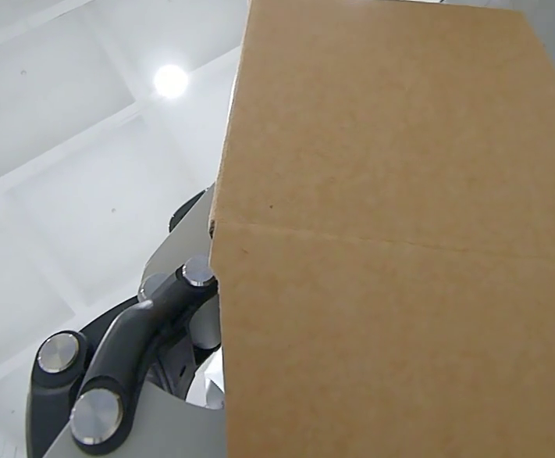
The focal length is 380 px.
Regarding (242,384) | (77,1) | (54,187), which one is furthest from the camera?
(54,187)

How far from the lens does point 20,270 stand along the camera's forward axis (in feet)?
12.368

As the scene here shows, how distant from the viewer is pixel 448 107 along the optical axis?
8.9 cm

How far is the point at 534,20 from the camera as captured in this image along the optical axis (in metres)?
0.134

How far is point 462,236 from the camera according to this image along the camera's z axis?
74mm

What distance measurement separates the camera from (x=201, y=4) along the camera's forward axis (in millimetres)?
3104

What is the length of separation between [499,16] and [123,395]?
141 millimetres

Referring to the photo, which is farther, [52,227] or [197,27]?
[52,227]

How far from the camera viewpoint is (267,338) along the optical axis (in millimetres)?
65

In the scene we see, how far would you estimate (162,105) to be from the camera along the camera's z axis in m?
3.420

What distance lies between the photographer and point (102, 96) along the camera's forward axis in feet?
10.717

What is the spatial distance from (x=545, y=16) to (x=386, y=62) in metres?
0.089

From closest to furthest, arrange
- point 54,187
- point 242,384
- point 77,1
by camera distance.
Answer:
1. point 242,384
2. point 77,1
3. point 54,187

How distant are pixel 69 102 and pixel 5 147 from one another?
2.366ft

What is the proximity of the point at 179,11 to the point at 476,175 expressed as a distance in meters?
3.697

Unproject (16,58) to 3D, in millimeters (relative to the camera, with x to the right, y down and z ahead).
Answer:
(-2335, -1467, 2964)

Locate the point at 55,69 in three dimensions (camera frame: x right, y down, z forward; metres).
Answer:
(-2.030, -1.392, 3.077)

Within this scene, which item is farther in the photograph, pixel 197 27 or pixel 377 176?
pixel 197 27

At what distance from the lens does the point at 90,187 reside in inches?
141.43

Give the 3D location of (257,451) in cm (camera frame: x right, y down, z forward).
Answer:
(-0.3, 3.2, 5.9)

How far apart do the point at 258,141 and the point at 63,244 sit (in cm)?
428.7

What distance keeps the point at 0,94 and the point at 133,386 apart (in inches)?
160.12
